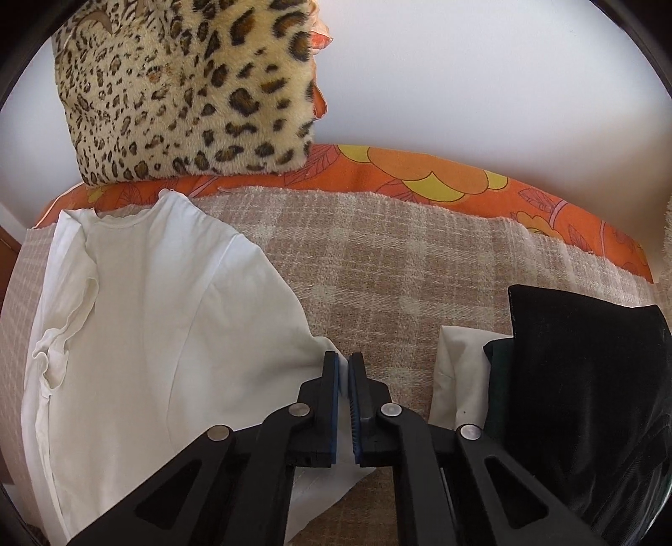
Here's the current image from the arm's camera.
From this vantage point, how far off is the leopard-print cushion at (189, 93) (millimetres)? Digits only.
133
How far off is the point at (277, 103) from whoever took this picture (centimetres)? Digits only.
14.0
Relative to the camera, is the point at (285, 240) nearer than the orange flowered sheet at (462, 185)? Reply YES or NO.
YES.
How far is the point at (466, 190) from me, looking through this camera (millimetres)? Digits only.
180
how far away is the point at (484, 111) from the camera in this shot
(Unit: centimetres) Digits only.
19.2
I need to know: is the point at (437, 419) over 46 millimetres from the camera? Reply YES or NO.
YES.
